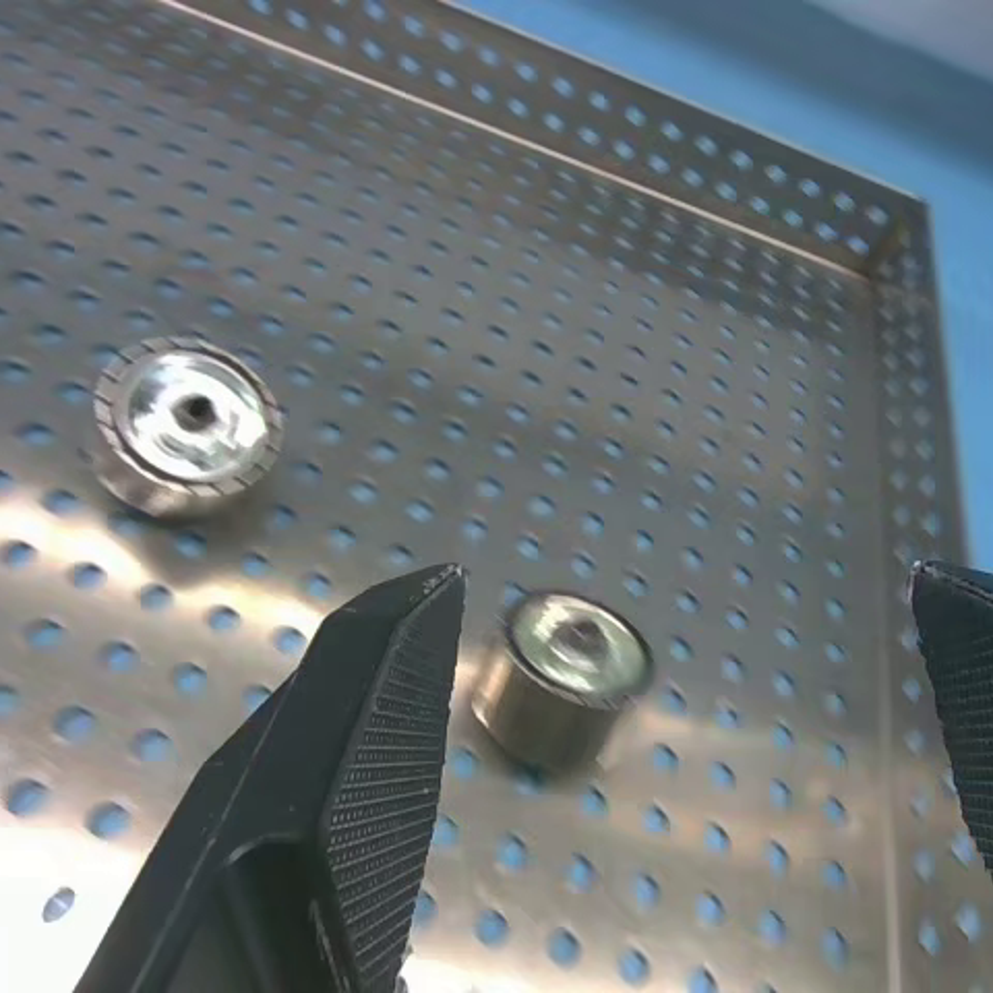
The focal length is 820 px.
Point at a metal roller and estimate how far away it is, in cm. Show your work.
Pixel: (569, 663)
Endpoints: (504, 748), (608, 611)
Span in pixels = √((608 − 504)² + (748 − 611)²) = 172 px
Physical span ≈ 4.1 cm
Depth = focal length × physical span / span in pixels = 820 × 4.1 / 172 = 19.5 cm
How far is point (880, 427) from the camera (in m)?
0.308
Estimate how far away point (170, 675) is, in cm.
18.3
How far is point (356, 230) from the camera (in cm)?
29.6
